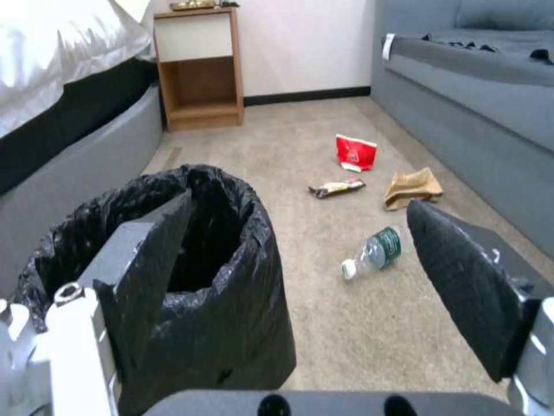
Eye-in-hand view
> What distance separates point [213, 303] from the camera, in millimetres? No need to be exact. Reply in plain English.
The distance from the camera to point [213, 303] is 237 mm.
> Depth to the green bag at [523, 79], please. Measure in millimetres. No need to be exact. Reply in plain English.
This image doesn't seem to have a green bag in it.
> i need the depth for point [329, 208]
Measure in millimetres. No need to be exact. Reply in plain English.
The distance from the camera to point [329, 208] is 887 mm.
> Locate the trash bin with one point.
[231, 300]
